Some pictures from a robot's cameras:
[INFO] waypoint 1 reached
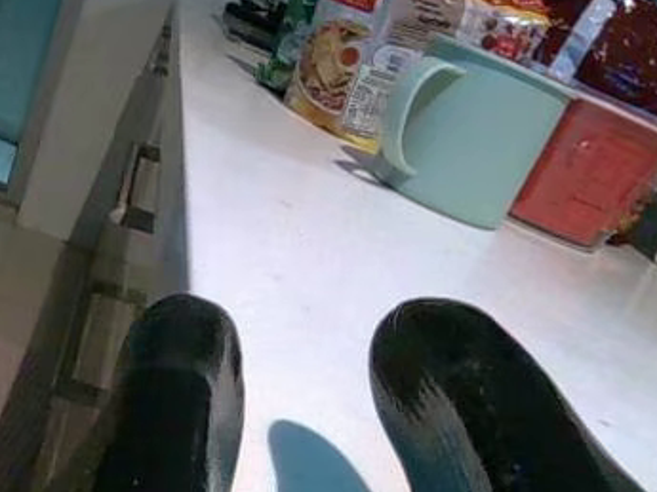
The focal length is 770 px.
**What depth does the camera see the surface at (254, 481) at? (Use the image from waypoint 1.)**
4.5 inches

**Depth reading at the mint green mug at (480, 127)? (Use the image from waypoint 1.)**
15.8 inches

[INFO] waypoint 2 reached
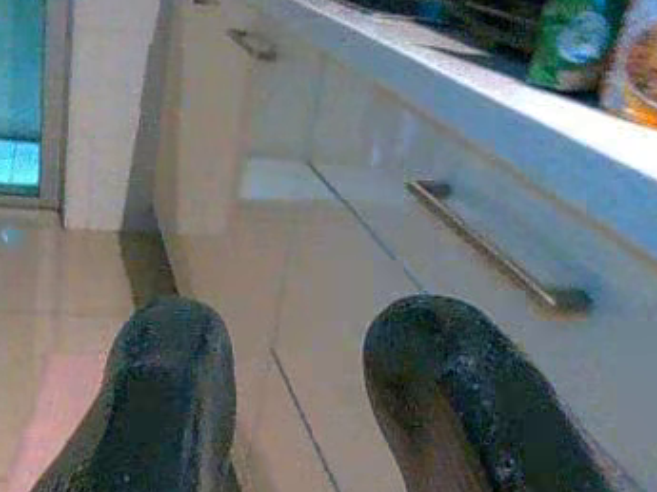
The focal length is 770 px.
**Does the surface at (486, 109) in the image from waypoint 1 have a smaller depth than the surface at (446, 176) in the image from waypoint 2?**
yes

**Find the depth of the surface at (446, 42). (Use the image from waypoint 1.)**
16.0 inches

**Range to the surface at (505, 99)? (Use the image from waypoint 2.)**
21.0 inches

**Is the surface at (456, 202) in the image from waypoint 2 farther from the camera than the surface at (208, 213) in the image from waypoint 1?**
yes

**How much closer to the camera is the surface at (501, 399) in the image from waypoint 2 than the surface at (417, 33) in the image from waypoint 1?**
17.6 inches

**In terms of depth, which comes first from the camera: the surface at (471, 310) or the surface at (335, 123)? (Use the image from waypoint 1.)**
the surface at (471, 310)

